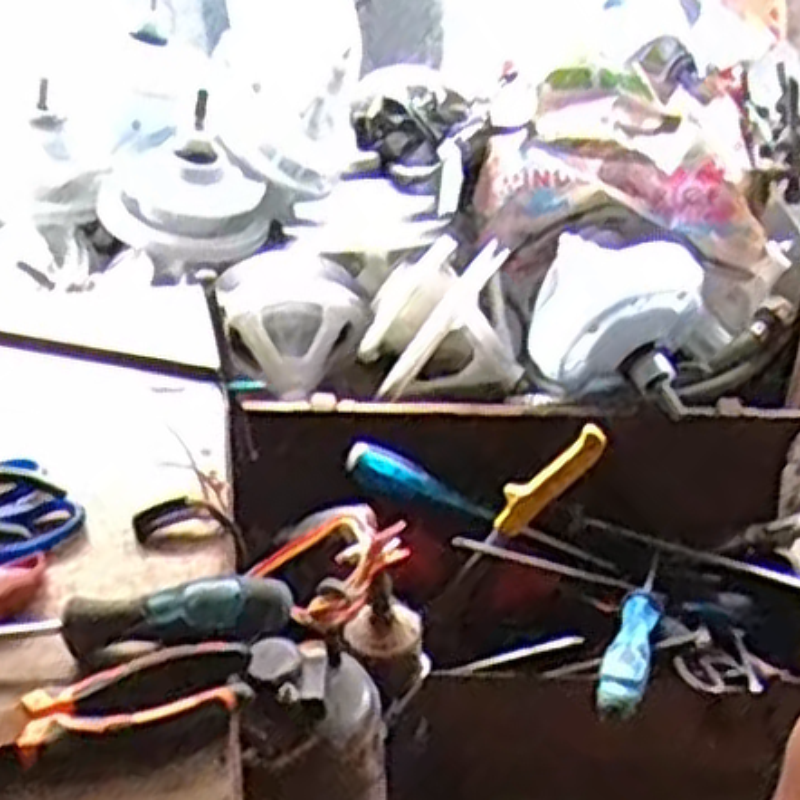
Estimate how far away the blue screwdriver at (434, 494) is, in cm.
94.5
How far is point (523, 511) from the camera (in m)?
0.891
